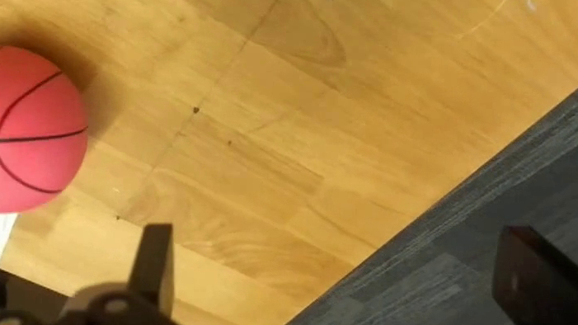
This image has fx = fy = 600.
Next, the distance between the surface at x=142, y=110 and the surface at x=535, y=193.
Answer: ~158.5 cm
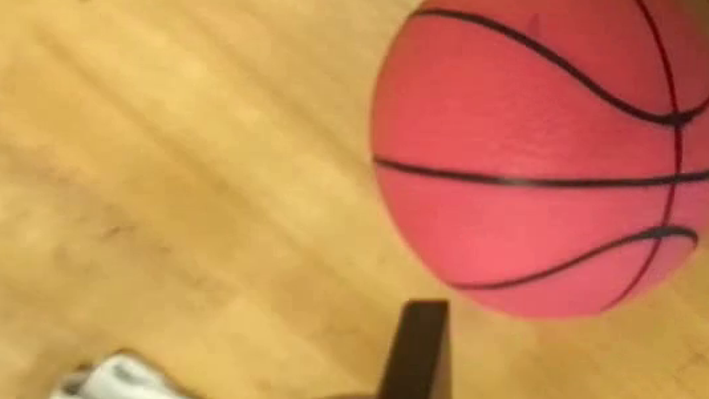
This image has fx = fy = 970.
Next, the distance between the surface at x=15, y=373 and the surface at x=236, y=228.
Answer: ~14.8 cm
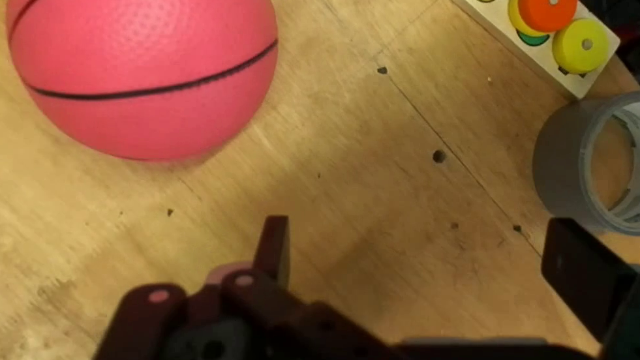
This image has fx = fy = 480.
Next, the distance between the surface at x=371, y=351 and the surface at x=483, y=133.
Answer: ~27.2 cm
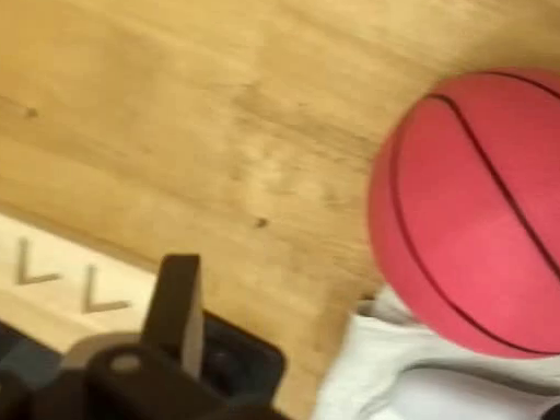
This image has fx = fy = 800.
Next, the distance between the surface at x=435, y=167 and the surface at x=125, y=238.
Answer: ~23.0 cm
